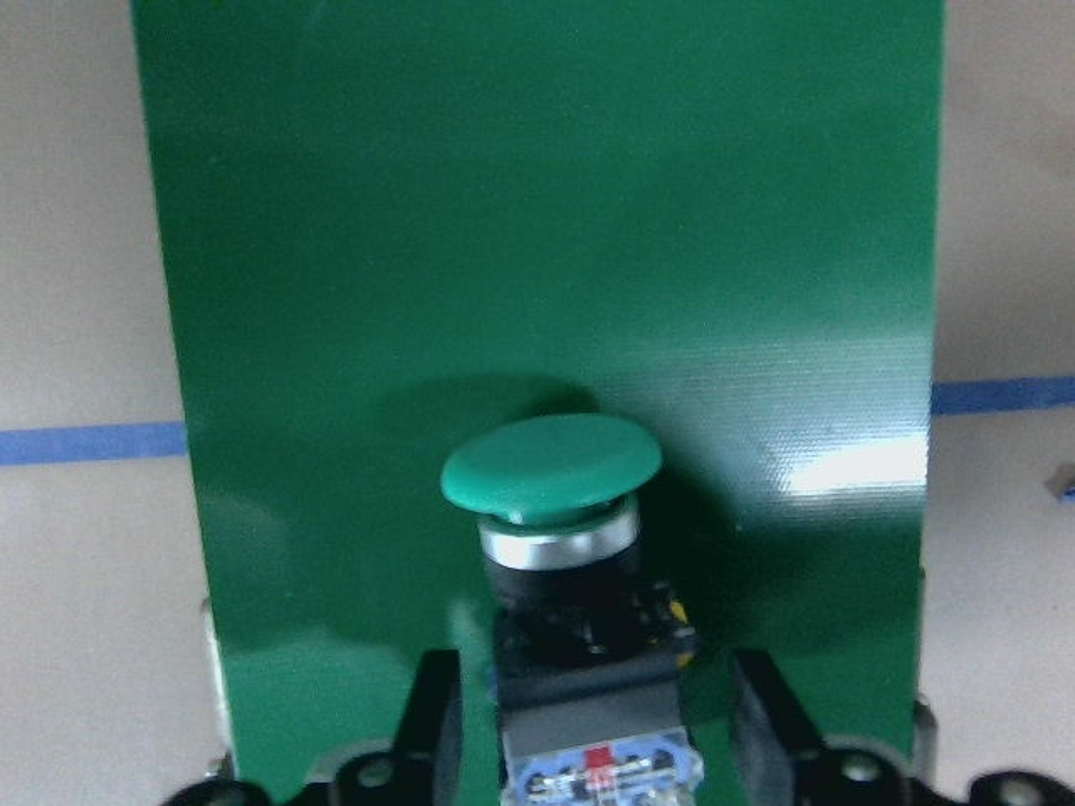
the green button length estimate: 0.040 m
